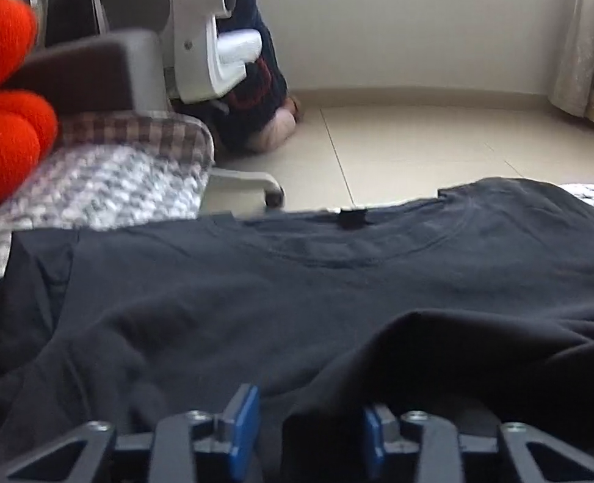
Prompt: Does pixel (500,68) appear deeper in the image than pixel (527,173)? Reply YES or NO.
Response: YES

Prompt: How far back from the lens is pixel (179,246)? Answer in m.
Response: 0.3 metres

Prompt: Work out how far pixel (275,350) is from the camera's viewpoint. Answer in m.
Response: 0.2 metres

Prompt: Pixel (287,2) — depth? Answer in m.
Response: 1.8 metres

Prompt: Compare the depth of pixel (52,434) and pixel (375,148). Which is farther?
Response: Pixel (375,148)

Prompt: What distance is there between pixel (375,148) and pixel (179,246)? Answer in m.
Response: 1.3 metres

